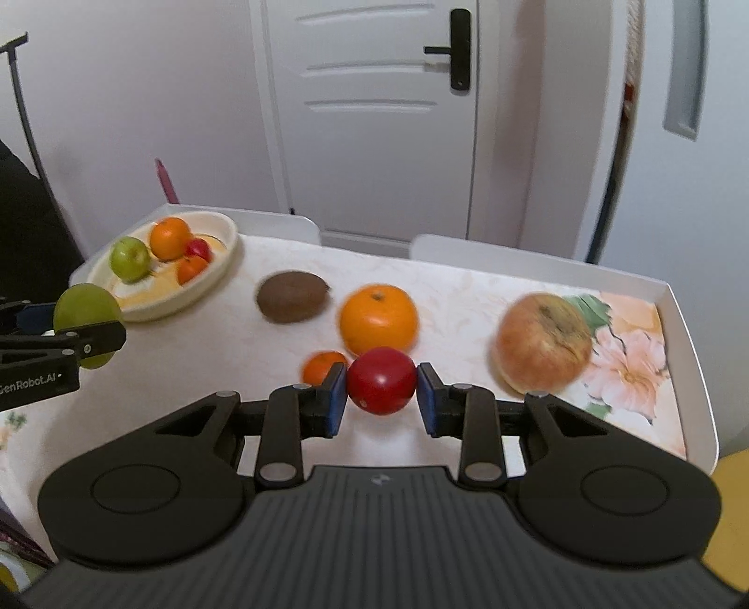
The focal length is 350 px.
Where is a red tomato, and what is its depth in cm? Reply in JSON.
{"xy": [380, 379], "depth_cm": 12.9}
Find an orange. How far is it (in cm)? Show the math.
Position in the image: (378, 315)
Edges: (338, 321), (417, 316)
Size in the image = √((417 − 338)² + (321 − 316)²) = 79 px
Actual size ≈ 5.8 cm
Distance = focal length × actual size / size in the image = 350 × 5.8 / 79 = 25.7 cm
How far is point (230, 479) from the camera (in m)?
0.052
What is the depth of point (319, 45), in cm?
100.9
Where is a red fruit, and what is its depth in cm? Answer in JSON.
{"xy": [196, 246], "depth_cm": 36.2}
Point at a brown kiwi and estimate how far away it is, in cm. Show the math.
Position in the image: (290, 297)
Edges: (256, 300), (328, 292)
Size in the image = √((328 − 256)² + (300 − 292)²) = 72 px
Actual size ≈ 6.3 cm
Distance = focal length × actual size / size in the image = 350 × 6.3 / 72 = 30.6 cm
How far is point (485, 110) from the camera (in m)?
0.978
